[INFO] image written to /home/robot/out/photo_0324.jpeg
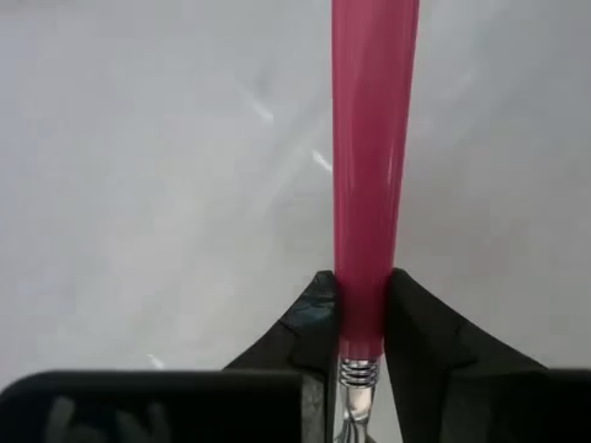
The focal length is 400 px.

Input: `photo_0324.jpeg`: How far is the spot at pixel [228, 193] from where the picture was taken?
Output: 7.5 in.
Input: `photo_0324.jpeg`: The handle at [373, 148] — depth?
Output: 3.1 in.
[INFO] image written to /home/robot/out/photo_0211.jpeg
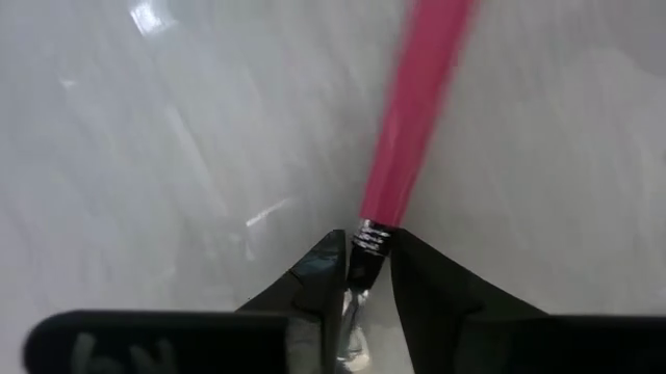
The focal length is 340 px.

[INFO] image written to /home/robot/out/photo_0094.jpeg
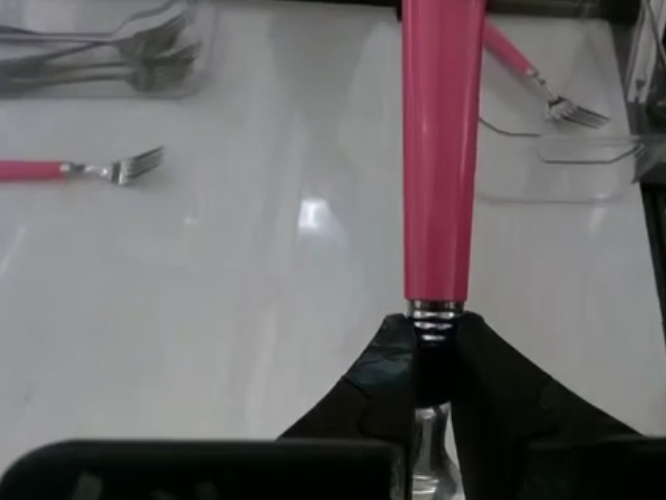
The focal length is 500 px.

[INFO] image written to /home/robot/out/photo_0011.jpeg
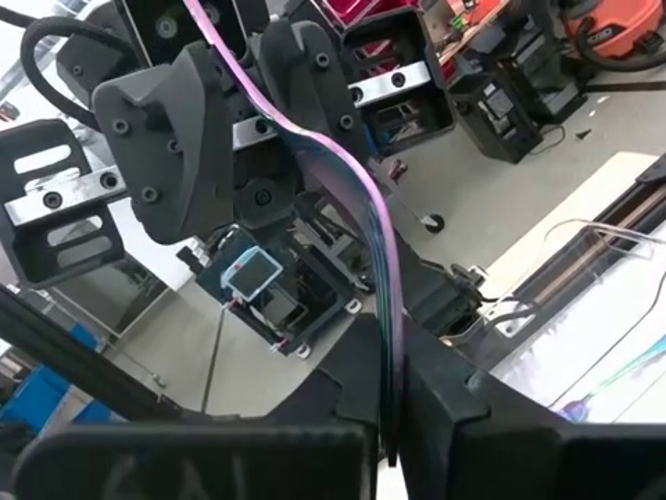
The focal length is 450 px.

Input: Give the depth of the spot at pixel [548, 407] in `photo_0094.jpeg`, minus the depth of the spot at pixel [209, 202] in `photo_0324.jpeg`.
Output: -5.1 in.
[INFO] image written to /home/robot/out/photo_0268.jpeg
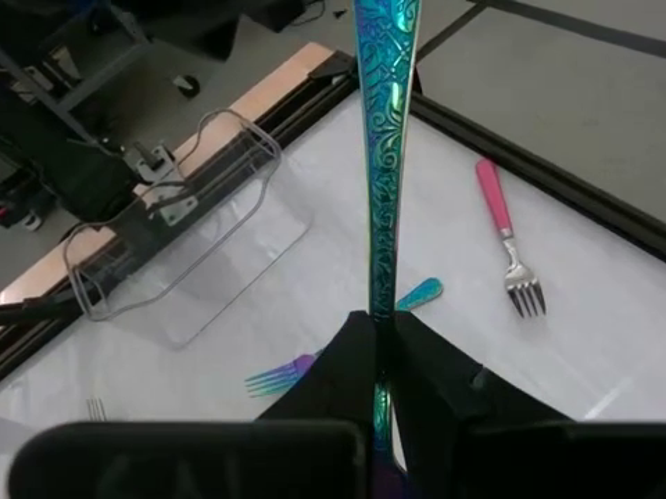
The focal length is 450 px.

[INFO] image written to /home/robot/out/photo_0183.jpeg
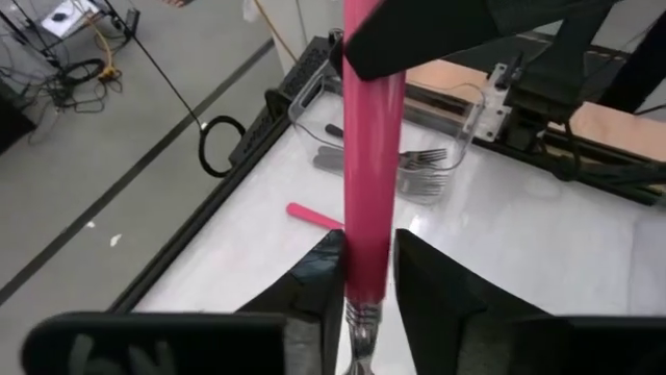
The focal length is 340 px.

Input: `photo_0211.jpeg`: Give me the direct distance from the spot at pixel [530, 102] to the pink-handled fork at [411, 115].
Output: 1.4 in.
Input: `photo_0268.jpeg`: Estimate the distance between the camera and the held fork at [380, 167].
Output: 3.8 in.
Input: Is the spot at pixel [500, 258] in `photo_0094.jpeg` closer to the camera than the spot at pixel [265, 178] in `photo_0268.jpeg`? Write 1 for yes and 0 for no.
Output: 1
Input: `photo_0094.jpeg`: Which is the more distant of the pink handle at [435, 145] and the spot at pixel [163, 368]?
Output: The spot at pixel [163, 368].
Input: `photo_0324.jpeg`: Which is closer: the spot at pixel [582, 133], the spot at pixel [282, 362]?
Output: The spot at pixel [282, 362].
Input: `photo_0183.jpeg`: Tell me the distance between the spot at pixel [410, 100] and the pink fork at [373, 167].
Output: 22.2 in.
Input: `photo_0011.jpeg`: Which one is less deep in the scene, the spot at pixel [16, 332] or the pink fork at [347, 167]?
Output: The pink fork at [347, 167].
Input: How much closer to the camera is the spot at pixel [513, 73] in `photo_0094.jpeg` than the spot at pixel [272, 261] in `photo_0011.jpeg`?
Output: 83.7 in.
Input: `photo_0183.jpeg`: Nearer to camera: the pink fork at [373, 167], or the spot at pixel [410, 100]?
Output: The pink fork at [373, 167].
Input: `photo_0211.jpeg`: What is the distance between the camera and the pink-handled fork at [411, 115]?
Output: 3.5 in.
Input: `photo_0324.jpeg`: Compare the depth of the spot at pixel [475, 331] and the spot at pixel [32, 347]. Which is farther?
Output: The spot at pixel [32, 347].
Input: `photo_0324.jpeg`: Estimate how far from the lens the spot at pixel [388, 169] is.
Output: 3.2 in.
